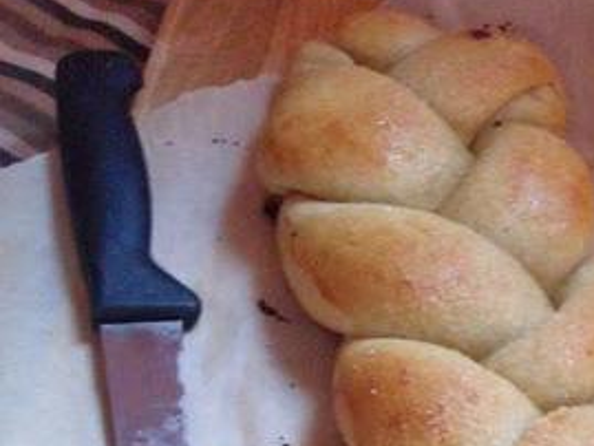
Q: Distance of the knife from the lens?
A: The depth is 79.1 centimetres.
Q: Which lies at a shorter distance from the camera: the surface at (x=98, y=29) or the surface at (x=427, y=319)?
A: The surface at (x=427, y=319), it seems.
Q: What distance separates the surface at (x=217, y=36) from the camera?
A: 89.6 centimetres, roughly.
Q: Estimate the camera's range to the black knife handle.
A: 81.8 centimetres from the camera.
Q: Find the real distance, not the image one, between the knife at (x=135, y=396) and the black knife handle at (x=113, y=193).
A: My estimate is 7.9 centimetres.
